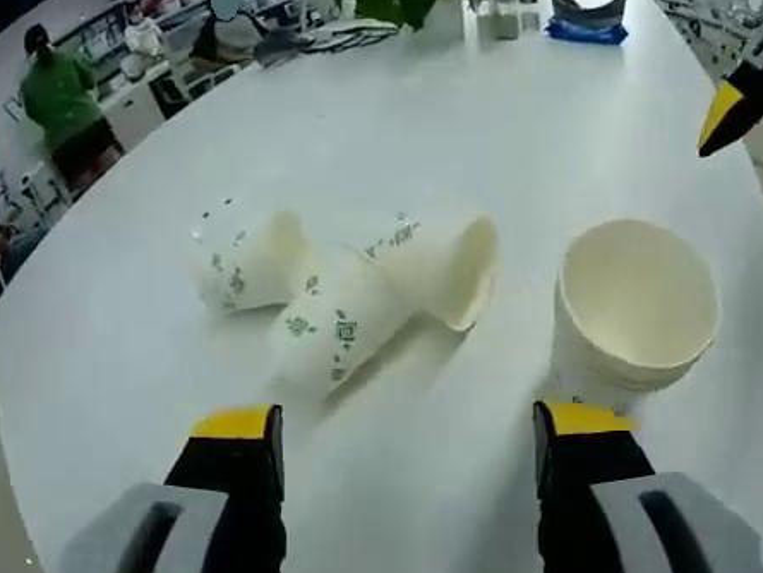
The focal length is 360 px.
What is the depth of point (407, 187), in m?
0.36
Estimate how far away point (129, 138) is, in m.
1.93
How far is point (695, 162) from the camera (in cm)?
30.2
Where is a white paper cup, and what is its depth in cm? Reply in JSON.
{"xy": [438, 259], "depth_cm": 20.8}
